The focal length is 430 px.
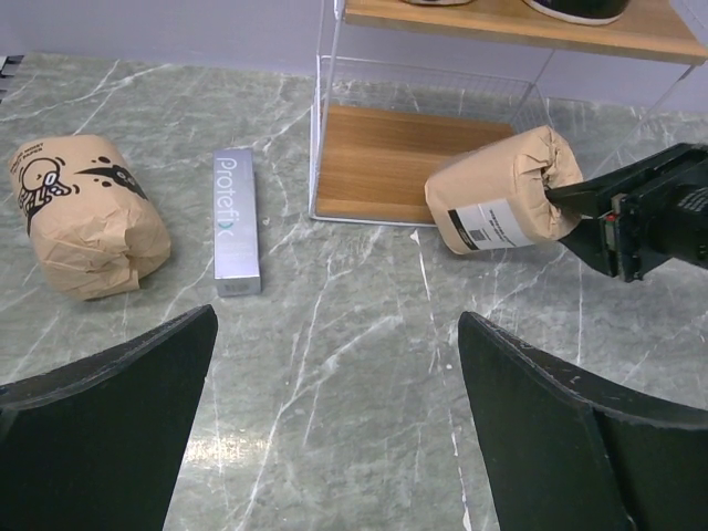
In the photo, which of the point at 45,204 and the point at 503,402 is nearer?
the point at 503,402

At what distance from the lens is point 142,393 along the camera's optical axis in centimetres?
9.9

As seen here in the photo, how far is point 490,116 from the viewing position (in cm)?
66.2

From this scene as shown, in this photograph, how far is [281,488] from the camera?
365 millimetres

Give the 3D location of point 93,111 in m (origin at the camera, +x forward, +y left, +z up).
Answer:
(0.540, 0.327, 0.198)

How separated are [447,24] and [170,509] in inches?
16.90

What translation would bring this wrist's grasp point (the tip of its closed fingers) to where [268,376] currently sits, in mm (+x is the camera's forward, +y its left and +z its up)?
(261, 74, -85)

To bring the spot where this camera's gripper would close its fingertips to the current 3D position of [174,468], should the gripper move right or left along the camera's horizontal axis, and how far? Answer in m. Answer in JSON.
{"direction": "left", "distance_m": 0.043}

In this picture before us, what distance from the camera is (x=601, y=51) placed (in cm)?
33.1

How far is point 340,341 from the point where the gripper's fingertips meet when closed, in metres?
0.296

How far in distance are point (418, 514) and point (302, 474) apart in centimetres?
10.6

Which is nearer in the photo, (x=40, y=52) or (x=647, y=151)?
(x=40, y=52)

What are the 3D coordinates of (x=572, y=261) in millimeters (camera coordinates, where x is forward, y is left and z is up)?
(542, -277, 8)

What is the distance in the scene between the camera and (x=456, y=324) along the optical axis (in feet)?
1.543

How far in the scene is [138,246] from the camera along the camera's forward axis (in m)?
0.377

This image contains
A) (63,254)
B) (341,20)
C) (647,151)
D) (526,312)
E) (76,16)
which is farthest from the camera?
(647,151)

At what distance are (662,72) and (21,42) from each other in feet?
3.109

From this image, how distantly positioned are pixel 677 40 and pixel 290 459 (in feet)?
1.547

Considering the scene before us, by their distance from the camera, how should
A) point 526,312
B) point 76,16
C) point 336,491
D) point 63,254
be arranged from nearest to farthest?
point 63,254
point 336,491
point 526,312
point 76,16

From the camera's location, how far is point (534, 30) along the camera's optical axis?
0.321m

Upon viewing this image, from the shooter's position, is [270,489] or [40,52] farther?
[40,52]

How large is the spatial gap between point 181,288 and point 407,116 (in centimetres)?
38.4

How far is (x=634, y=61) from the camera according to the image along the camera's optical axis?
26.55 inches

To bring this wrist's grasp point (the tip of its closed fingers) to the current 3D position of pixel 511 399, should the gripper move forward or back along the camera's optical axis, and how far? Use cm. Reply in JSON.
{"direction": "back", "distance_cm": 5.0}

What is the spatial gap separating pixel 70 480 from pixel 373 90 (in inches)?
25.78

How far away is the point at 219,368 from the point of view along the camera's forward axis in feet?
1.333

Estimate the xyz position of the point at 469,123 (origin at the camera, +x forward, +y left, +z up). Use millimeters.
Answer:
(626, -170, 210)
